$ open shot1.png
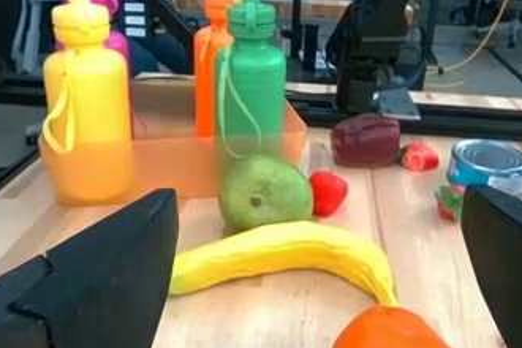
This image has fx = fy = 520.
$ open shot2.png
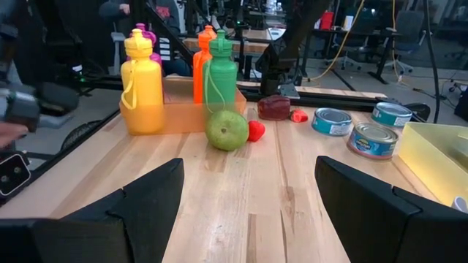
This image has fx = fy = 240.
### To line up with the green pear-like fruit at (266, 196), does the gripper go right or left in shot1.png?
left

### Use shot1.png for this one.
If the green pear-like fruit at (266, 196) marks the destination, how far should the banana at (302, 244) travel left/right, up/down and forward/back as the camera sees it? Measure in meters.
left 0.029m, up 0.034m, forward 0.023m

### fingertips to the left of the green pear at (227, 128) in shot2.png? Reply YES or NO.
NO

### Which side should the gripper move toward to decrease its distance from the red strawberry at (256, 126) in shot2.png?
right

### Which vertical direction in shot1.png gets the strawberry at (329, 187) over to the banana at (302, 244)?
down

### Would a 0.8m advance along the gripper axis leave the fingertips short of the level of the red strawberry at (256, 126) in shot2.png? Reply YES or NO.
NO

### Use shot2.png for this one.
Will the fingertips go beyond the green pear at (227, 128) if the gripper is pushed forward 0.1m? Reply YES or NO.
NO

